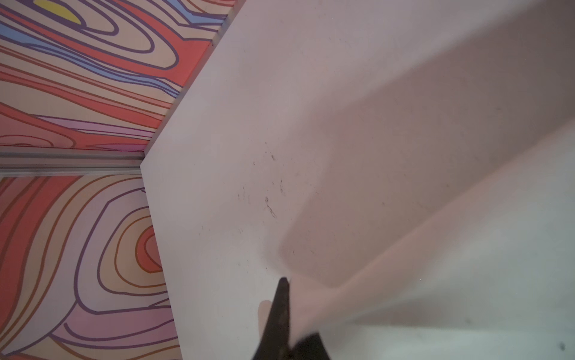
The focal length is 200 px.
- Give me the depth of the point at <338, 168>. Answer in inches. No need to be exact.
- 7 inches, roughly.
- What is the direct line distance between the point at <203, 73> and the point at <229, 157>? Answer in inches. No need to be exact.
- About 5 inches apart.
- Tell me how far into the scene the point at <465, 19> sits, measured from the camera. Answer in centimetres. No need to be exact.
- About 12 centimetres.
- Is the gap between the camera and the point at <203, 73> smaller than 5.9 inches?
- No
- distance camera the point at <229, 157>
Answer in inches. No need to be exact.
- About 10 inches.
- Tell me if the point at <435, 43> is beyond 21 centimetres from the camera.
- No
